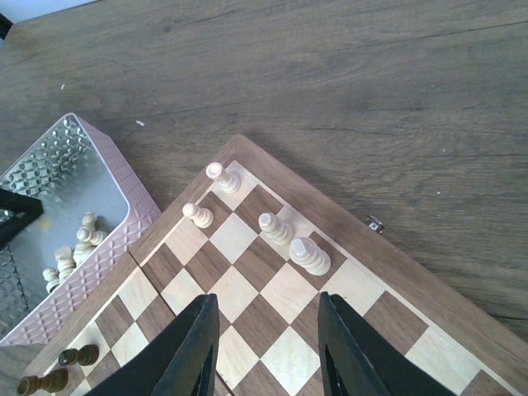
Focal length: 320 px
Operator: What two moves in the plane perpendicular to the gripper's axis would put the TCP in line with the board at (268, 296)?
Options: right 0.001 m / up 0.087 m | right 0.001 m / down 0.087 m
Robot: right 0.001 m / down 0.087 m
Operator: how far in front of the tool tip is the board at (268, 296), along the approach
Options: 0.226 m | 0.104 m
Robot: 0.104 m
